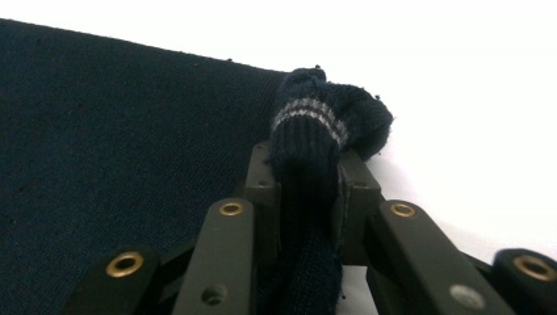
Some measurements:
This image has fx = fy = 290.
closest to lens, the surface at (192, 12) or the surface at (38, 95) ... the surface at (38, 95)
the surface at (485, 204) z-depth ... 11.6 centimeters
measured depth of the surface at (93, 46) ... 16.9 centimeters
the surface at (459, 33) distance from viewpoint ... 16.4 centimeters
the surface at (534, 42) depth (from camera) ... 15.4 centimeters
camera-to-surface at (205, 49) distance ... 18.4 centimeters
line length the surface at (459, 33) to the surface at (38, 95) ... 24.5 centimeters
